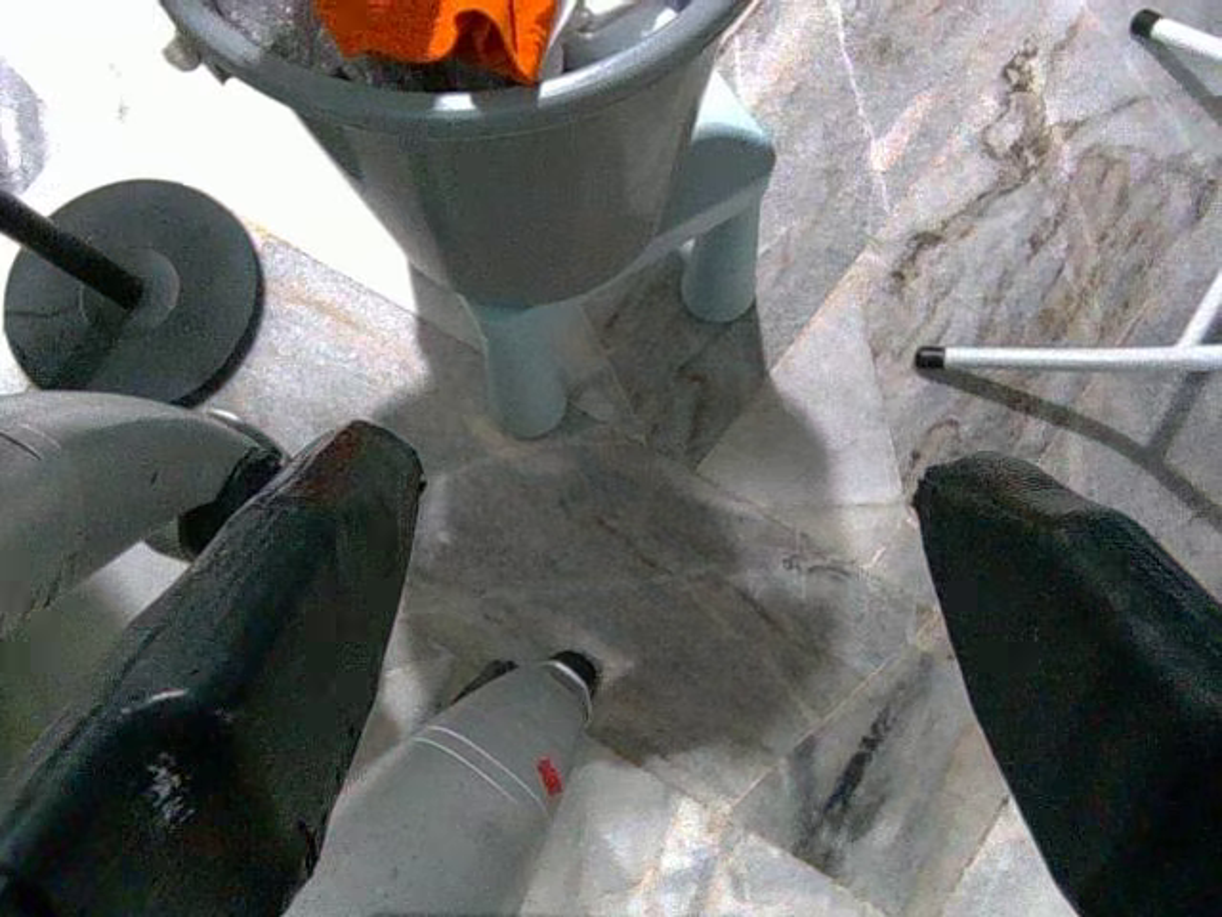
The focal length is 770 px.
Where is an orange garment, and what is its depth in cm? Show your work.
Location: (503, 37)
Edges: (337, 42), (547, 42)
Span in the image = 547 - 337 = 210 px
Physical span ~ 9.3 cm
Distance = focal length * physical span / span in the image = 770 * 9.3 / 210 = 34.1 cm
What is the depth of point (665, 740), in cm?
81.9
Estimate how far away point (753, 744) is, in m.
0.818
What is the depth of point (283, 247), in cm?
87.8
